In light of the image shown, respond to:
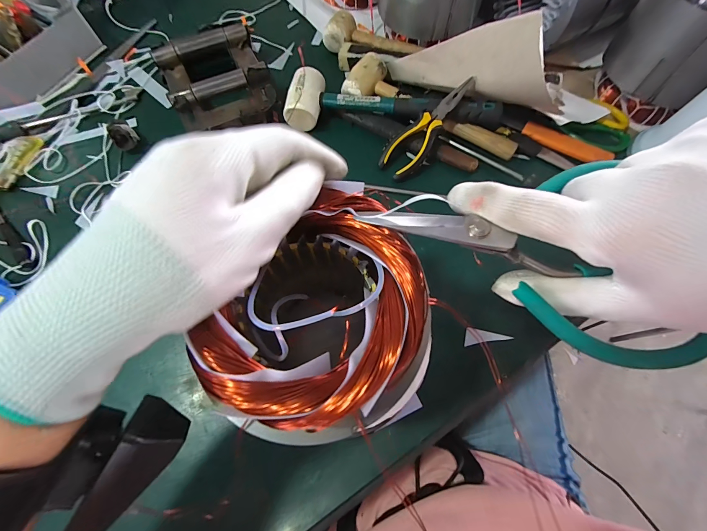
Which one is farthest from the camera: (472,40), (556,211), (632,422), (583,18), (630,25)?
(632,422)

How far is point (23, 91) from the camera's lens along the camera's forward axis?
0.46 m

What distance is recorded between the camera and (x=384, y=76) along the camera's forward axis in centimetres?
46.8

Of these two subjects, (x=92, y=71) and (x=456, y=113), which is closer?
(x=456, y=113)

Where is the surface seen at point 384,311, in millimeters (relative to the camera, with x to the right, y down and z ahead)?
(16, 24, 163)

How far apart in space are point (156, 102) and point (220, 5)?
247mm

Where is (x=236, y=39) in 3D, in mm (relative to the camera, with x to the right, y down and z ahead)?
(-176, -339, 470)

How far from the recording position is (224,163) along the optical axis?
0.14m

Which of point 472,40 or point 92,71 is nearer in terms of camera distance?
point 472,40

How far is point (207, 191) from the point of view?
5.22 inches

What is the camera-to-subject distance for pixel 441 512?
1.054 ft

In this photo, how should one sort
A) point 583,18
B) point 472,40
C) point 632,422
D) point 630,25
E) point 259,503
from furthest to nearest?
point 632,422 > point 583,18 > point 630,25 > point 472,40 > point 259,503

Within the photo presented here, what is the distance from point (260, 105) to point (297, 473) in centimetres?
45.0

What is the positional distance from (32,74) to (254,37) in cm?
33.1

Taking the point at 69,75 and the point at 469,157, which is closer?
the point at 469,157

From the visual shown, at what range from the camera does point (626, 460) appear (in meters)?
0.97

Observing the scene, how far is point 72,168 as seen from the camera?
0.43 metres

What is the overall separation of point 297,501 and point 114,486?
0.601ft

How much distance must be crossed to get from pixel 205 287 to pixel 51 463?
9.8cm

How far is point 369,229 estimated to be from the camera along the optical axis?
180 millimetres

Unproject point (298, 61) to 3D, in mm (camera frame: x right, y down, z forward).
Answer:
(-91, -340, 522)

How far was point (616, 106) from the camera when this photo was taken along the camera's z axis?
18.58 inches

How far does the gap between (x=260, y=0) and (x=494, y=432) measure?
0.83m
